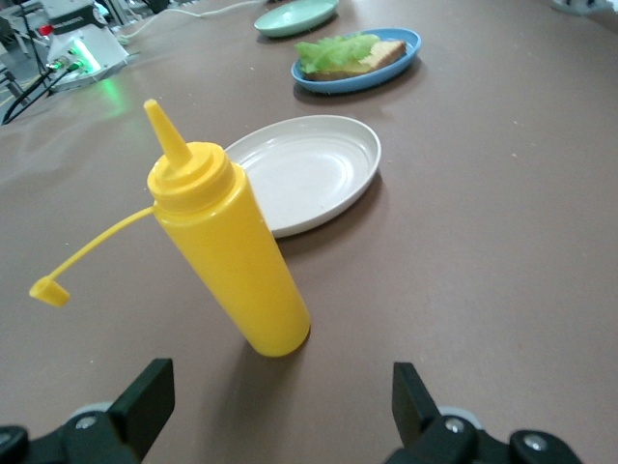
Please give distance of the surface at x=365, y=343 from the surface at x=300, y=26.
~764 mm.

What's the depth of the surface at x=18, y=425 in this frame?
~271 mm.

In this picture, how far from the camera is the surface at x=172, y=425?
~241 mm.

